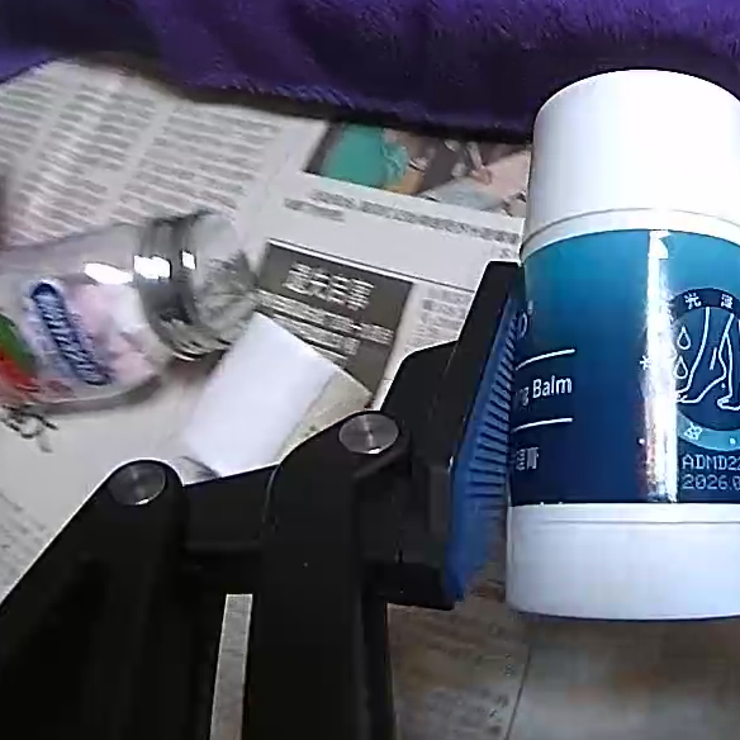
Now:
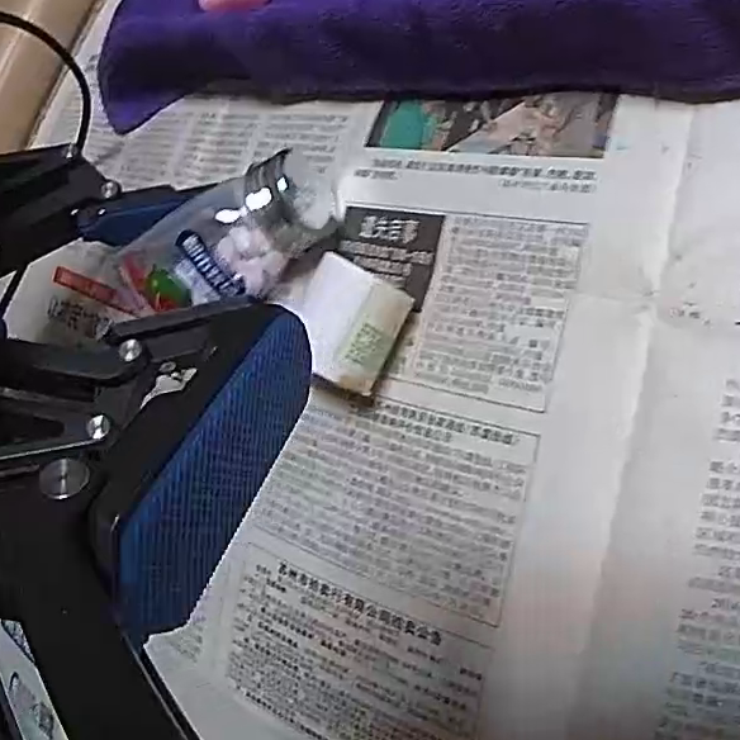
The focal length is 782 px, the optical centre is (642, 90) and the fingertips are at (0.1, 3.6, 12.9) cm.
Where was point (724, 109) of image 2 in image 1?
out of view
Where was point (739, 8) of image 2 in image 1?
out of view
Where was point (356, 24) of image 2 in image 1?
[326, 7]
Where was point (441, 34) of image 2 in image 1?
[447, 40]
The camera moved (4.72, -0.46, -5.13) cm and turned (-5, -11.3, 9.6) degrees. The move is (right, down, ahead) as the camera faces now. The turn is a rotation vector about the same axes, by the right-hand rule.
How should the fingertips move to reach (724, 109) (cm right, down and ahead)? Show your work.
Match in image 1: out of view, so can't triangulate
Depth by eye ≈ 21.3 cm
Right of the camera = (x − centre x) × depth ÷ focal length = (724 − 642) × 21.3 ÷ 782 = 2.2 cm
Down from the camera = (y − centre y) × depth ÷ focal length = (109 − 90) × 21.3 ÷ 782 = 0.5 cm
Offset = (right, down, depth) − fingertips = (2.2, 0.5, 21.3) − (0.1, 3.6, 12.9) = (2.1, -3.1, 8.4) cm
Between the fingers? no
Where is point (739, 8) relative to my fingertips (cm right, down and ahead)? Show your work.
Match in image 1: out of view, so can't triangulate
Depth by eye ≈ 19.1 cm
Right of the camera = (x − centre x) × depth ÷ focal length = (739 − 642) × 19.1 ÷ 782 = 2.4 cm
Down from the camera = (y − centre y) × depth ÷ focal length = (8 − 90) × 19.1 ÷ 782 = -2.0 cm
Offset = (right, down, depth) − fingertips = (2.4, -2.0, 19.1) − (0.1, 3.6, 12.9) = (2.3, -5.6, 6.2) cm
Between the fingers? no
